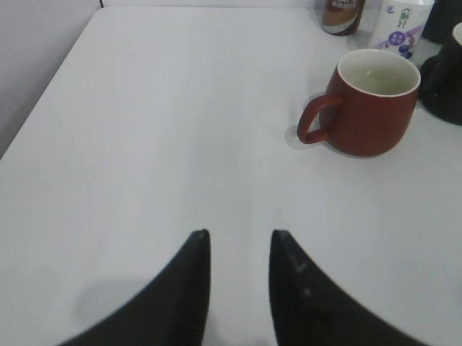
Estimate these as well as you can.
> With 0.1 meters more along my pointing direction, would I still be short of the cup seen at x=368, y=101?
Yes.
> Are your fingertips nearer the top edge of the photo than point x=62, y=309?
Yes.
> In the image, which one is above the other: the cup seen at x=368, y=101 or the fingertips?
The cup seen at x=368, y=101.
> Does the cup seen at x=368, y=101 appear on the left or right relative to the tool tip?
Right.
